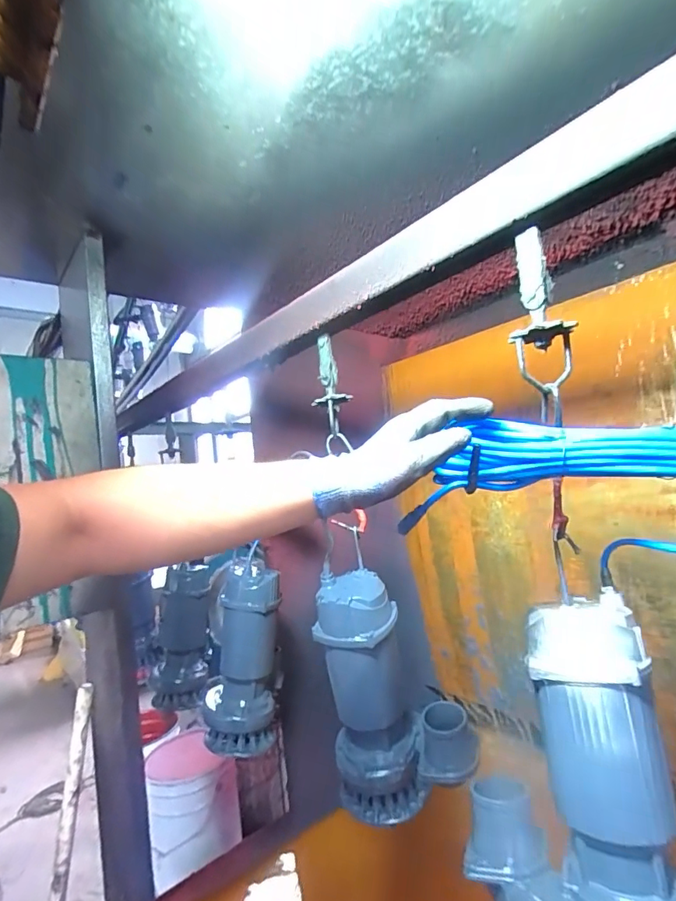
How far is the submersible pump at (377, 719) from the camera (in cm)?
78.3
